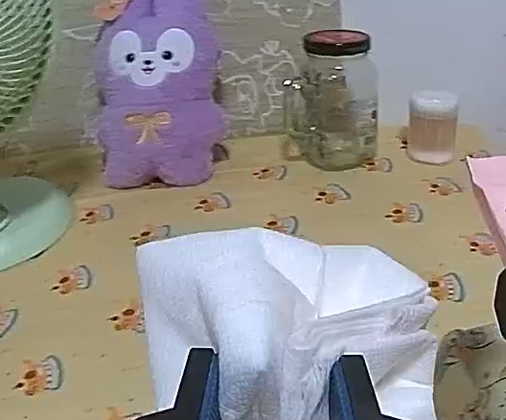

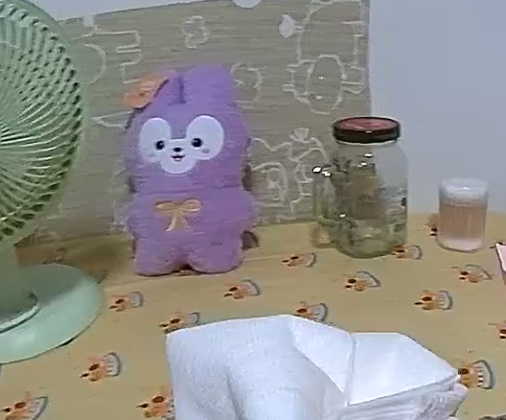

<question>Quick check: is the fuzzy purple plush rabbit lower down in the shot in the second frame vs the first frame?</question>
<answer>Yes</answer>
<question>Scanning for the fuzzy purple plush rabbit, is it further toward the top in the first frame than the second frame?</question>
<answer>Yes</answer>
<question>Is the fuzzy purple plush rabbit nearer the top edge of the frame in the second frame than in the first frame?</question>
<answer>No</answer>
